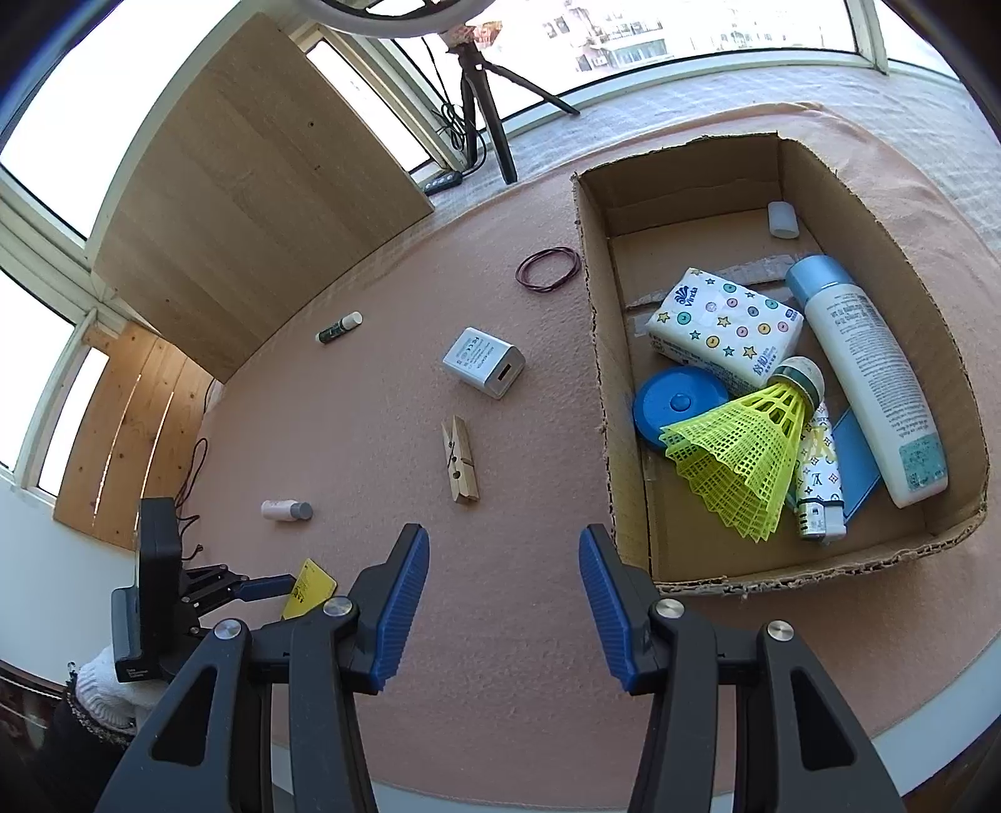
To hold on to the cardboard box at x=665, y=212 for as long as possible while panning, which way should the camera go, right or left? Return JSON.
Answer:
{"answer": "right"}
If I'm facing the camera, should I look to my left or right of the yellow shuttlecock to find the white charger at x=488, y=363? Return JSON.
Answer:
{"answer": "right"}
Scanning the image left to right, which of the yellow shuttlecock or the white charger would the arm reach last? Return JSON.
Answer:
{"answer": "the yellow shuttlecock"}
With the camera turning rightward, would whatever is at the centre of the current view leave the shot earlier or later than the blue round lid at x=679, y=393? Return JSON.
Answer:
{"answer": "earlier"}
